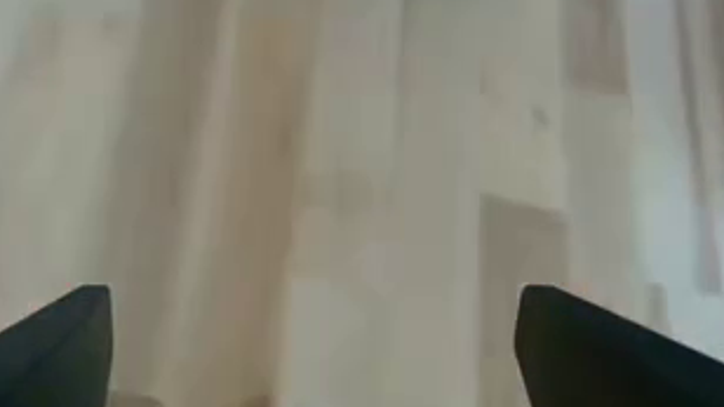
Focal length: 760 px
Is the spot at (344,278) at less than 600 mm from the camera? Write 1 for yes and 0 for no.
1
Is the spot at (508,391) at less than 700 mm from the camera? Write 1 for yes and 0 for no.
1
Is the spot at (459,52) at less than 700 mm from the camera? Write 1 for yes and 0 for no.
1
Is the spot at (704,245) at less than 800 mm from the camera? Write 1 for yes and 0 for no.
1
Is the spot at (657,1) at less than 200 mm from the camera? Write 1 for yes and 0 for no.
0
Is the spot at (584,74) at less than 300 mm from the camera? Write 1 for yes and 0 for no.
0
